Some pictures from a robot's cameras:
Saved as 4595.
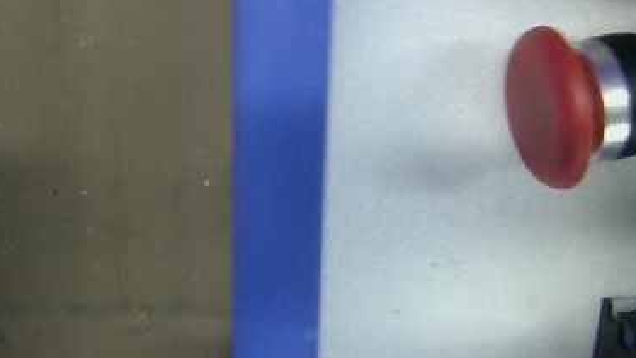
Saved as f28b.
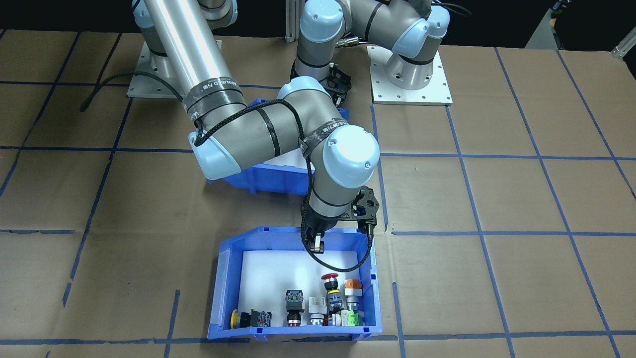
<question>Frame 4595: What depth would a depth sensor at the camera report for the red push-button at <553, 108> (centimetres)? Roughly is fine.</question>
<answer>21</answer>
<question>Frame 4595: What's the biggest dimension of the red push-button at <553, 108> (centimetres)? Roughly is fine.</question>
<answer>4</answer>
